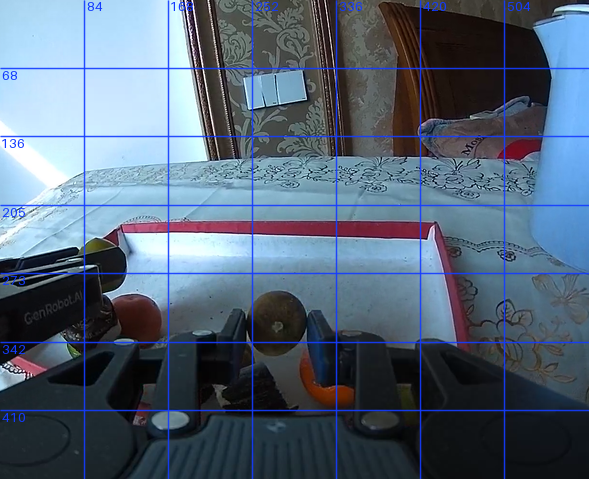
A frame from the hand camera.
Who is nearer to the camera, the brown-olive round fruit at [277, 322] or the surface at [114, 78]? brown-olive round fruit at [277, 322]
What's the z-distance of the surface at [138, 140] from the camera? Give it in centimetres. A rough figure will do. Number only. 89
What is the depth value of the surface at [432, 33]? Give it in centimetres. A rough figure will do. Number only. 102
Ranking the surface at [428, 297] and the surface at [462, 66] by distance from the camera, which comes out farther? surface at [462, 66]
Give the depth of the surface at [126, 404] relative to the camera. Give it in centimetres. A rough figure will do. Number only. 7
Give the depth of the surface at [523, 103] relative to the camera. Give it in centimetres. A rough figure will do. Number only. 121
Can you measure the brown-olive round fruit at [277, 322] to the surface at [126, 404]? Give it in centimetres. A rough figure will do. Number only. 7
